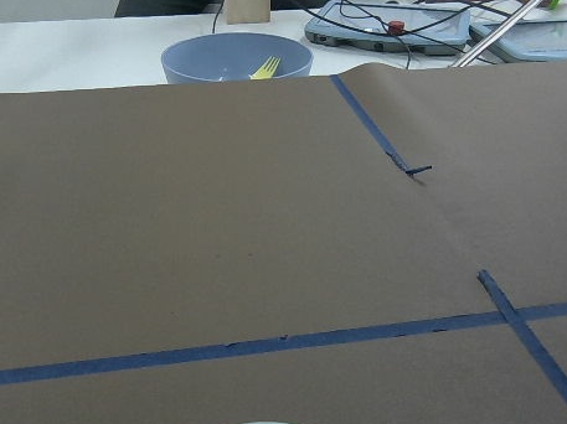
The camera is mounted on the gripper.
The surface at x=40, y=127 sits 21.3 inches from the camera.
The depth at the surface at x=491, y=269 is 15.0 inches.
Measured point to point, the surface at x=491, y=269 and the surface at x=70, y=97 are 17.7 inches apart.
The depth at the surface at x=428, y=413 is 11.3 inches.
As far as I can tell, the surface at x=447, y=365 is 12.3 inches from the camera.
The distance between the lens and the surface at x=70, y=97 is 23.6 inches.
From the lens, the surface at x=148, y=284 is about 14.2 inches away.
The distance from the surface at x=447, y=365 to the surface at x=148, y=284 is 7.2 inches.
